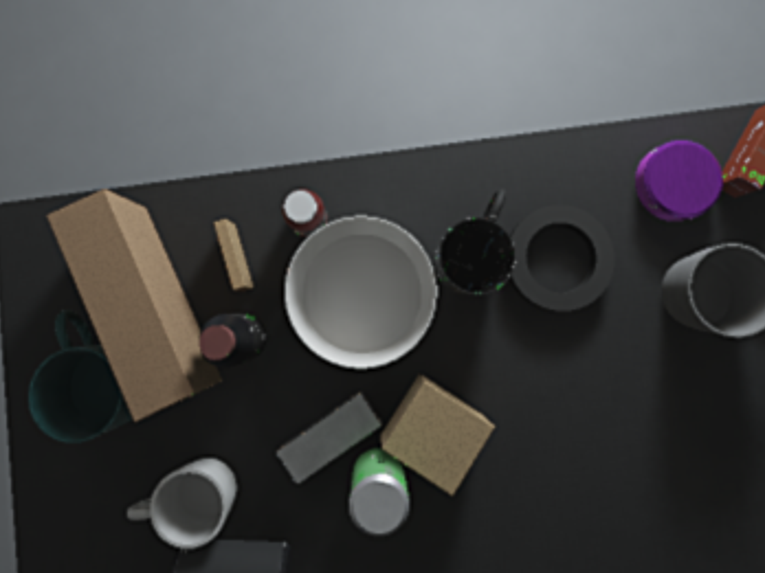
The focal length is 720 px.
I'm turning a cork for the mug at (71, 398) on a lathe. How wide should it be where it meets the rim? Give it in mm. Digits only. 85
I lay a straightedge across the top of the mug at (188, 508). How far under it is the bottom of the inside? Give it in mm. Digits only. 73
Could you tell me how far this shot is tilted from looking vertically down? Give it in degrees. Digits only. 2
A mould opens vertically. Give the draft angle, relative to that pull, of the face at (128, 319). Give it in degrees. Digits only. 90
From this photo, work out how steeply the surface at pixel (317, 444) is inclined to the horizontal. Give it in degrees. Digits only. 1
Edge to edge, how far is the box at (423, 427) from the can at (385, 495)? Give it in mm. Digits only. 9
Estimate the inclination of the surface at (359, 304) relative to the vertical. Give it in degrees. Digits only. 90
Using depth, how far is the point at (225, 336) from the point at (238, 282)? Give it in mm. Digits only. 104
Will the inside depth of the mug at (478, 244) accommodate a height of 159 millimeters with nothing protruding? no
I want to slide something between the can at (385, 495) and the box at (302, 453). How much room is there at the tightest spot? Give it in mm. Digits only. 17
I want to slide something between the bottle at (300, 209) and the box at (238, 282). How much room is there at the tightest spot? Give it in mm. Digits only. 59
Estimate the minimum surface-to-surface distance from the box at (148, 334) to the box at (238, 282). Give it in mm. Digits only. 59
